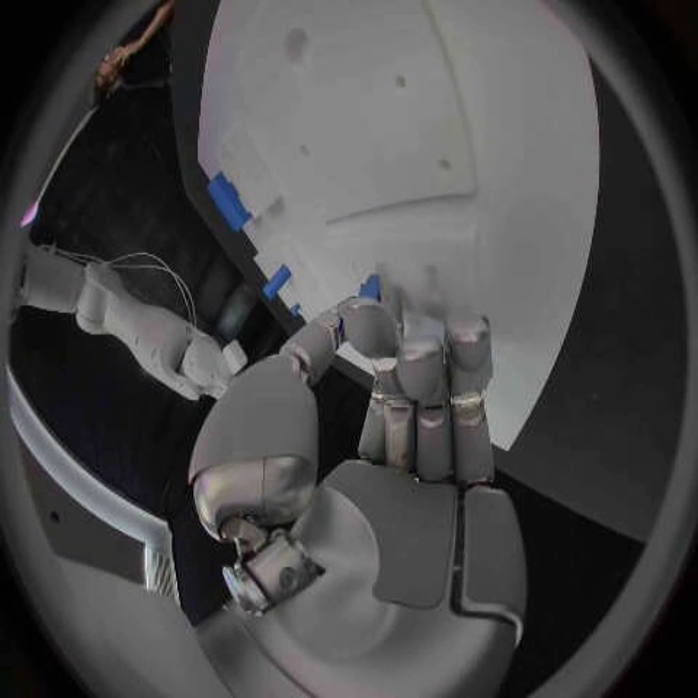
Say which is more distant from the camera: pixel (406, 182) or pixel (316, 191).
pixel (316, 191)
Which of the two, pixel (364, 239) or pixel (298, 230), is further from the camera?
pixel (298, 230)
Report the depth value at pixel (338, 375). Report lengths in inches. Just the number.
37.6
